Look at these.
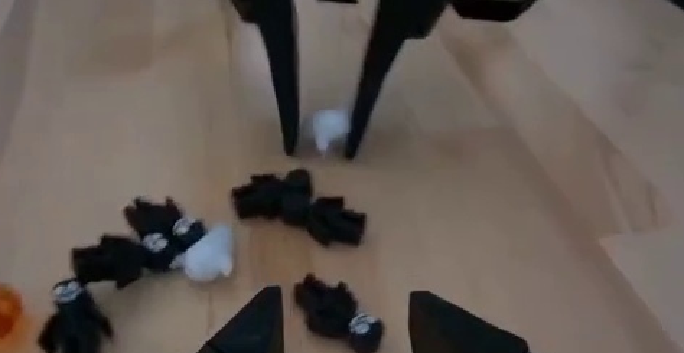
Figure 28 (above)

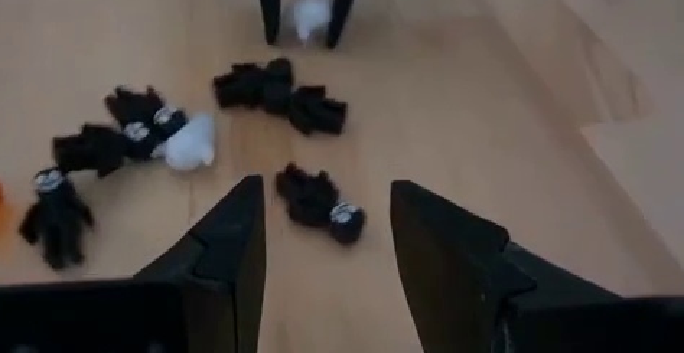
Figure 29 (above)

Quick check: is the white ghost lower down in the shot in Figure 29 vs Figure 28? no
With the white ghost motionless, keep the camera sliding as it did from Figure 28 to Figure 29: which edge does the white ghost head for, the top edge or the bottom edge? the top edge
